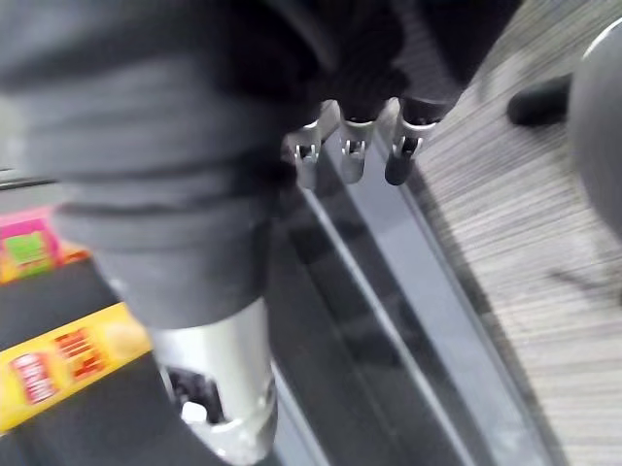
Range to the spot at (47, 71)? Answer: 41 millimetres, roughly.
Compare the depth of the spot at (222, 418) and the spot at (356, 128); which is closer to the camera? Answer: The spot at (222, 418), it seems.
Is the distance from the camera to the spot at (431, 326) smaller than the distance from the camera to the spot at (415, 135)? Answer: no
Can you estimate how far the spot at (397, 246) is from the spot at (415, 135)? Answer: Estimated: 468 millimetres.
How far off is the spot at (397, 246) from whoever took this picture? Answer: It's about 585 millimetres away.
Depth of the spot at (372, 278) from the viewer? Answer: It's 642 millimetres away.
how far away is the spot at (431, 326) from the spot at (47, 71) Answer: Around 666 millimetres, point to point.
What is the direct line distance between the spot at (356, 128) and the spot at (372, 278)? Answer: Straight line: 540 millimetres.
